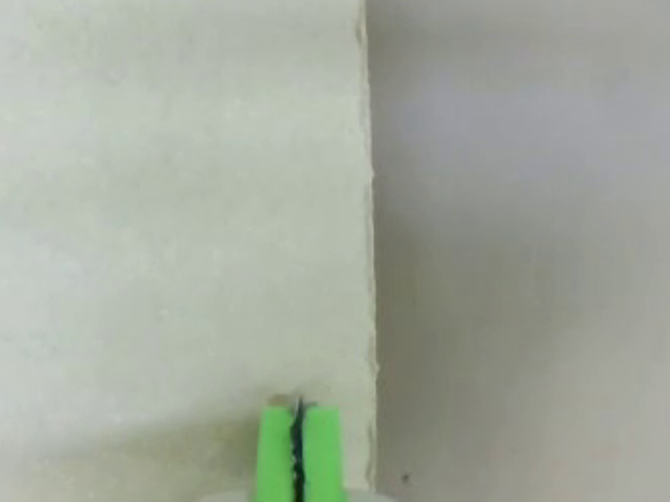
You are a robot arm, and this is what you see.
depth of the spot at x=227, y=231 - 129 millimeters
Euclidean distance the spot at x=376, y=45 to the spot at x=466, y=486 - 145 millimeters
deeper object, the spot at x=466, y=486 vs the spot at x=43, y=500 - the spot at x=466, y=486
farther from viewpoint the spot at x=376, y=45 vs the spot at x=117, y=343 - the spot at x=376, y=45
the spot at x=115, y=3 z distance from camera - 117 millimeters
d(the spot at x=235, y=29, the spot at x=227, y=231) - 36 millimeters
